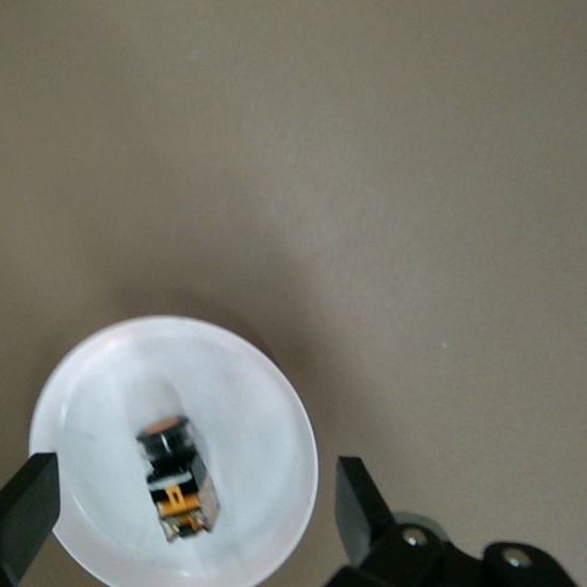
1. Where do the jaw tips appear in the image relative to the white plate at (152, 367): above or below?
Below
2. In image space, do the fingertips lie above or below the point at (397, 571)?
Above
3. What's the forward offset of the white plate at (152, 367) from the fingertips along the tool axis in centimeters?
Around 14.2 centimetres
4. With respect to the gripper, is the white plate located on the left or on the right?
Left
